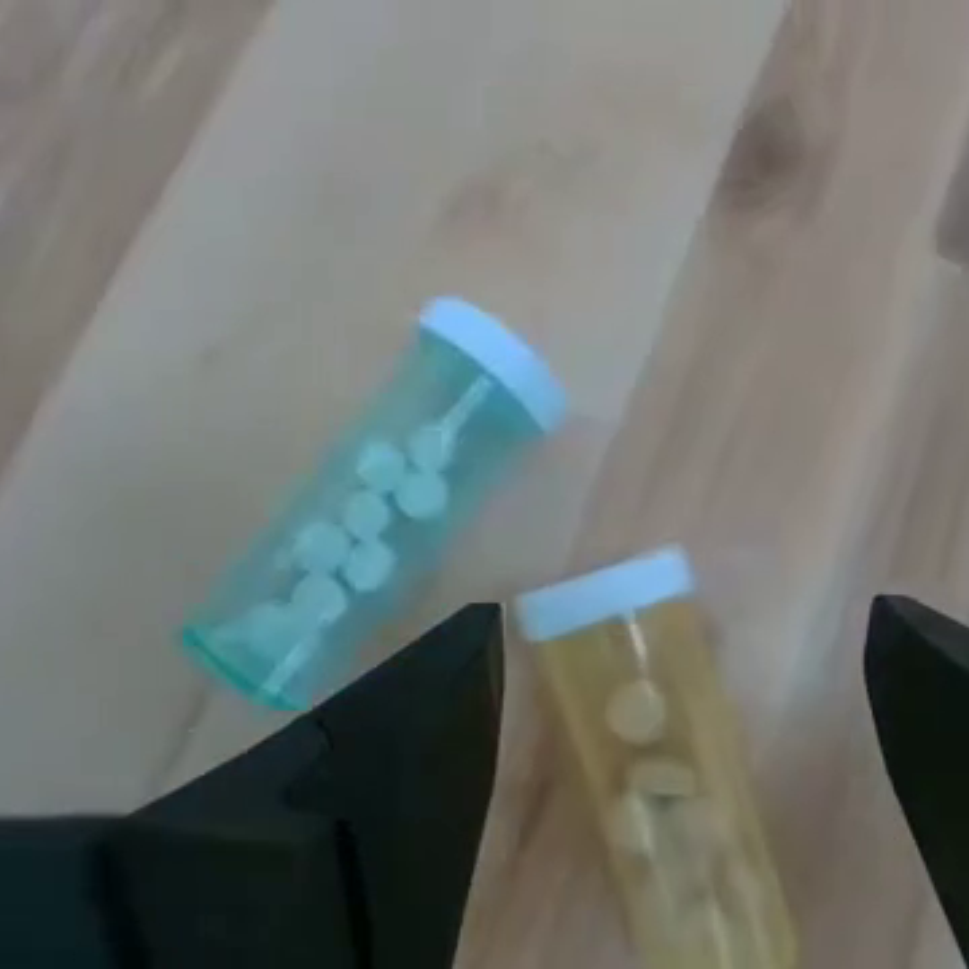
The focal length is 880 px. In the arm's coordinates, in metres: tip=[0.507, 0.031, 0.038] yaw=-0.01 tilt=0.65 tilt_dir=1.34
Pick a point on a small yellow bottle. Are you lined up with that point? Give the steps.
Small yellow bottle: at (690, 900)
Spot straight below the gripper: (627, 658)
Offset right in the image ≈ 0.011 m
Offset up in the image ≈ -0.037 m
Image right, in the arm's axes = (cos(yaw), sin(yaw)) = (cos(-0.01), sin(-0.01)) = (1.000, -0.010)
Image up, in the arm's axes = (-sin(yaw), cos(yaw)) = (0.010, 1.000)
Move = offset right * image right + offset up * image up = 0.011 * (1.000, -0.010) + (-0.037) * (0.010, 1.000) = (0.011, -0.037) m
New position = tip + move = (0.507, 0.031) + (0.011, -0.037) = (0.518, -0.006) m
Length of the move = sqrt(0.011^2 + (-0.037)^2) = 0.039 m
Lined up (within 0.02 m)? 0.039 >= 0.02, so no
